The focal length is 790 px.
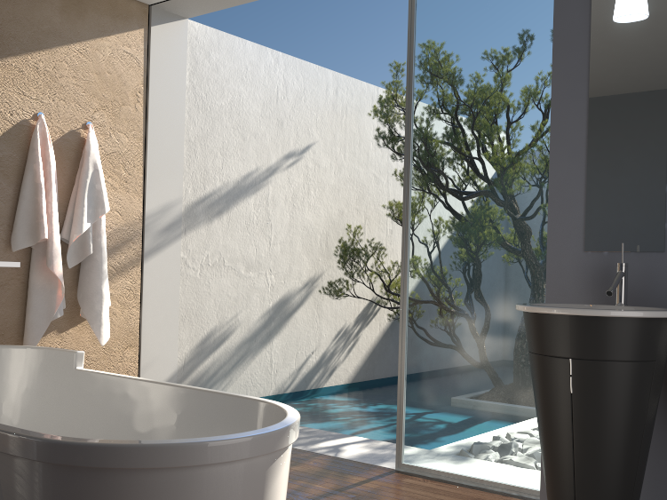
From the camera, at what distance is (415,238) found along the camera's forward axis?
4312 mm

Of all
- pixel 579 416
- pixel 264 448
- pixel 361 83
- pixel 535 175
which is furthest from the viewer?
pixel 361 83

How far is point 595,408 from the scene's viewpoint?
2.89 m

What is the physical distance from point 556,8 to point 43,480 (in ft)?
9.95

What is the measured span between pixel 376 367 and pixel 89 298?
357cm

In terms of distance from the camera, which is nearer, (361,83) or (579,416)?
(579,416)

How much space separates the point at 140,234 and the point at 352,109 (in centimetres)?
282

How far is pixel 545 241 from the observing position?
3.84 m

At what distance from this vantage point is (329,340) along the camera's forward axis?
7.46 meters

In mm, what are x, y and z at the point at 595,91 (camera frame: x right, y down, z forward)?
(1199, -723, 3584)

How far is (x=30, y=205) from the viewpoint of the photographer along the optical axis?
198 inches

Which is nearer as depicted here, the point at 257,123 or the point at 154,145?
the point at 154,145

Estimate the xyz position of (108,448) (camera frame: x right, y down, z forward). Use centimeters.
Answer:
(-56, 50, 196)

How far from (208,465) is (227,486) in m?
0.09

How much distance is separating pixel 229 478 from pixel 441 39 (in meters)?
2.92

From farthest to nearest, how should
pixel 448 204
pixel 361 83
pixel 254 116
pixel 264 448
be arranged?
1. pixel 361 83
2. pixel 254 116
3. pixel 448 204
4. pixel 264 448

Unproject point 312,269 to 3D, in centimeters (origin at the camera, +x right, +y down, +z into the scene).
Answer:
(-20, 18, 727)

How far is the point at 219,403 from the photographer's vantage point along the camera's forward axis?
9.20 feet

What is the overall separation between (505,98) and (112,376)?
2336mm

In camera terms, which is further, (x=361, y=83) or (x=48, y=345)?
(x=361, y=83)

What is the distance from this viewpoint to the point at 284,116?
6.97 meters

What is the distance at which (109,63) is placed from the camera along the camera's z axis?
5564mm

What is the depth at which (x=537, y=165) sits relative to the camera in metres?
3.88
